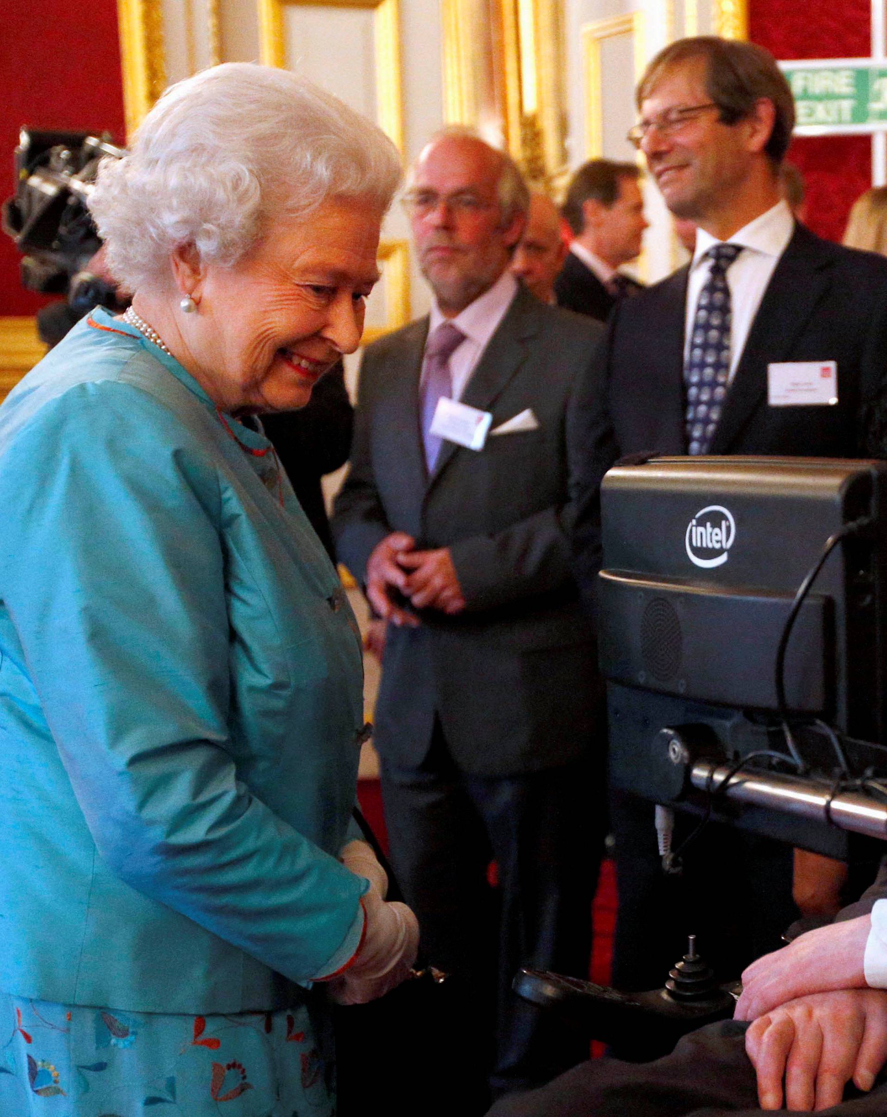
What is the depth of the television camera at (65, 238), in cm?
224.6
